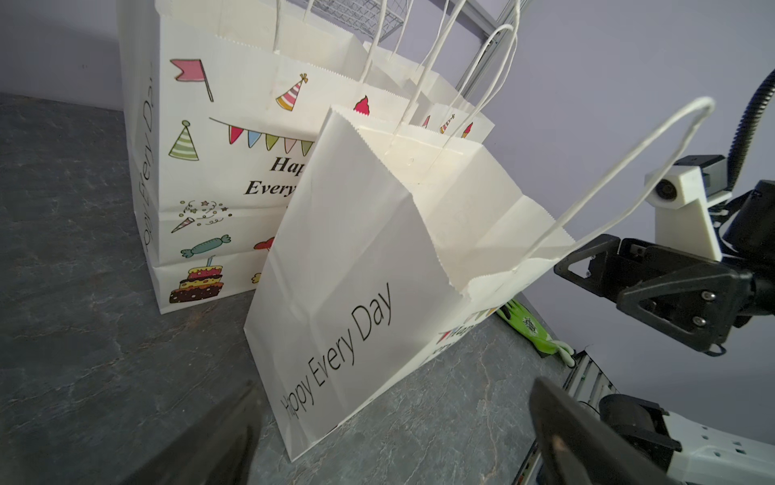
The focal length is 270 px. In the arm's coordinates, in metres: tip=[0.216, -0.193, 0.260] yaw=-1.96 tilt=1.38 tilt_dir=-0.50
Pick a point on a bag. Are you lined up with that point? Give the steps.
Bag: pixel (356, 260)
Where the gripper would land, going straight down: below the image
Gap right in the image ≈ -0.010 m
Gap up in the image ≈ 0.079 m
Image right, in the arm's axes = (cos(yaw), sin(yaw)) = (cos(-1.96), sin(-1.96)) = (-0.379, -0.925)
Image up, in the arm's axes = (-sin(yaw), cos(yaw)) = (0.925, -0.379)
Move = gap right × image right + gap up × image up = -0.010 × (-0.379, -0.925) + 0.079 × (0.925, -0.379) = (0.077, -0.021) m
Target = tip + move = (0.216, -0.193) + (0.077, -0.021) = (0.293, -0.214) m
Length of the move = √(0.077² + (-0.021)²) = 0.080 m
Lined up (within 0.02 m)? 0.080 ≥ 0.02, so no
